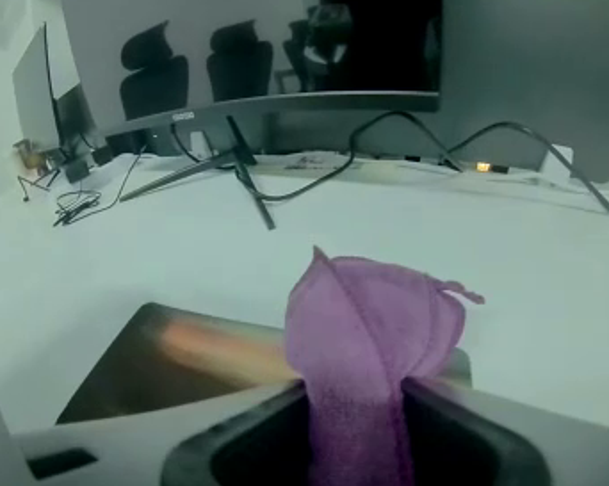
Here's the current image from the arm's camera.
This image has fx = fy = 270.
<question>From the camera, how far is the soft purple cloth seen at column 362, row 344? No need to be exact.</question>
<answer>10 cm</answer>
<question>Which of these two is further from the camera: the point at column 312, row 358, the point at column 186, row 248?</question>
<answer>the point at column 186, row 248</answer>
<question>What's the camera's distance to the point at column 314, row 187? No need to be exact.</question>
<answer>34 cm</answer>
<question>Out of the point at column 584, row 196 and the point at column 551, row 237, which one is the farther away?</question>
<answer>the point at column 584, row 196</answer>
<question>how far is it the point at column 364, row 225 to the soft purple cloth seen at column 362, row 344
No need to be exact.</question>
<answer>17 cm</answer>
